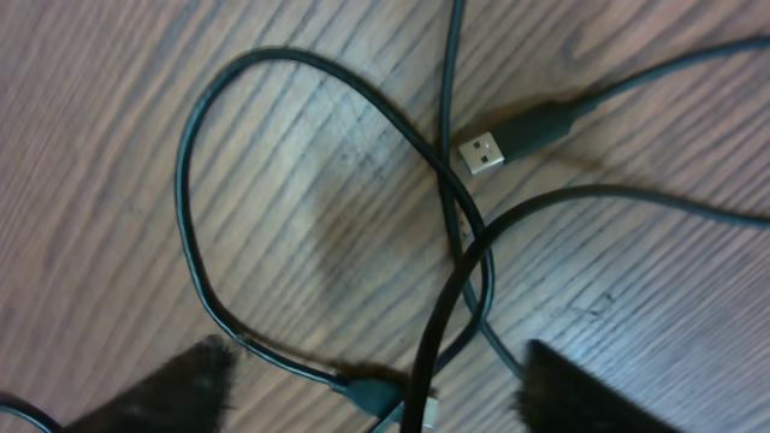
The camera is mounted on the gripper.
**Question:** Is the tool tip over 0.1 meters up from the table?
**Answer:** no

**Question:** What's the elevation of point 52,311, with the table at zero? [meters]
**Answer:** 0.000

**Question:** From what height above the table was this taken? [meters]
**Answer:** 0.152

